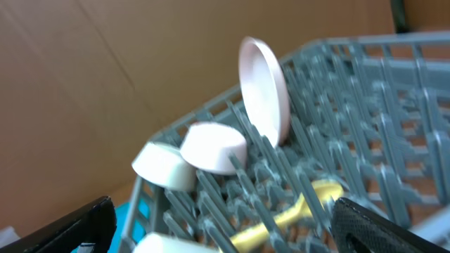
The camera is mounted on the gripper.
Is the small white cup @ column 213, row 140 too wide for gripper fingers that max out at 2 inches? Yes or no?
Yes.

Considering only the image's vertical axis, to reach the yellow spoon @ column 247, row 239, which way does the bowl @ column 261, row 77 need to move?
Down.

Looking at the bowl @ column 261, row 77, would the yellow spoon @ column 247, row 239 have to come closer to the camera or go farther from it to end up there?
Farther.

